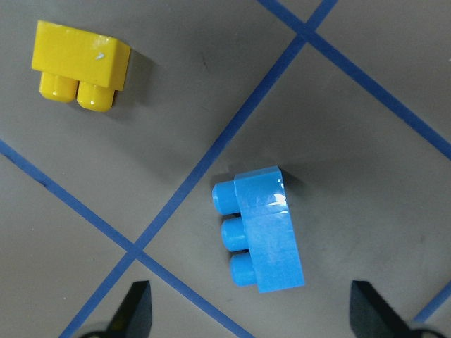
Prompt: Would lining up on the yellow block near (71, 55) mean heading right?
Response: No

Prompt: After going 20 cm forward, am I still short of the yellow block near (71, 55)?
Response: No

